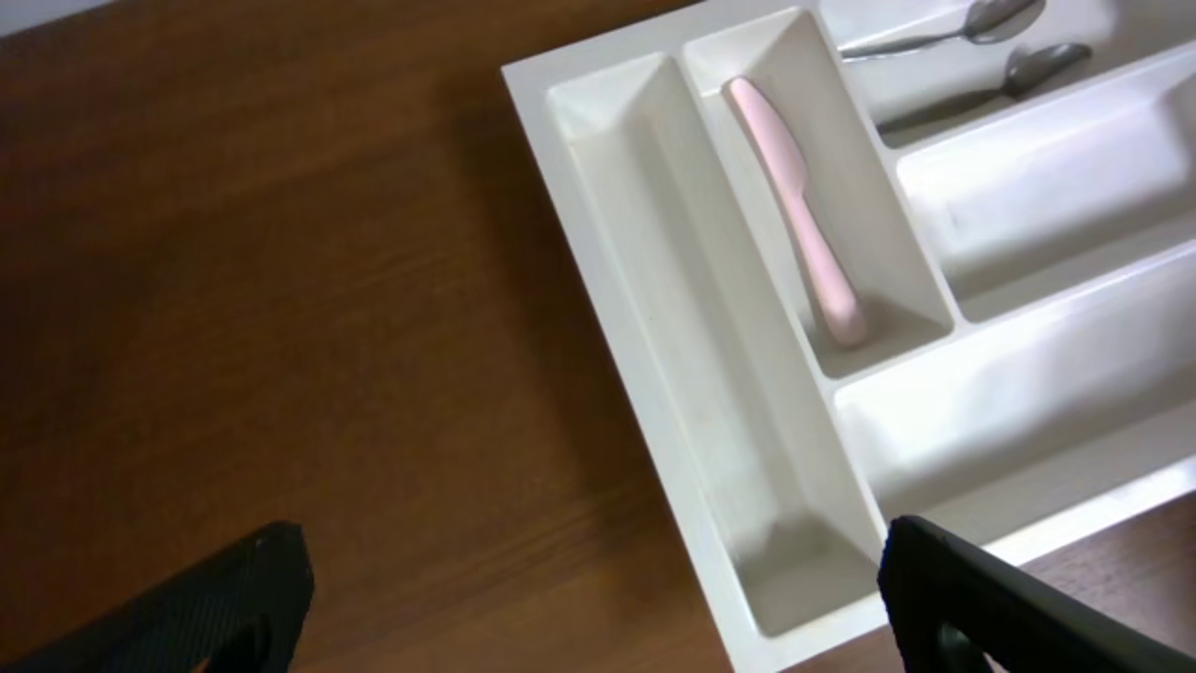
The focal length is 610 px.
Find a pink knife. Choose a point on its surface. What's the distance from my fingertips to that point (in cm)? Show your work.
Where the fingertips would meet: at (594, 552), depth ≈ 9.5 cm
Pink knife: at (770, 133), depth ≈ 37.0 cm
Forward = object depth − fingertip depth = 37.0 − 9.5 = 27.5 cm
Right of the fingertips ≈ 10.5 cm
Down from the fingertips ≈ -15.9 cm
Distance = √(forward² + right² + down²) = √(27.5² + 10.5² + (-15.9)²) = 33.5 cm
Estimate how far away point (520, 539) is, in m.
0.334
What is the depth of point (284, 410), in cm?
33.9
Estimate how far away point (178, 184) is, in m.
0.355
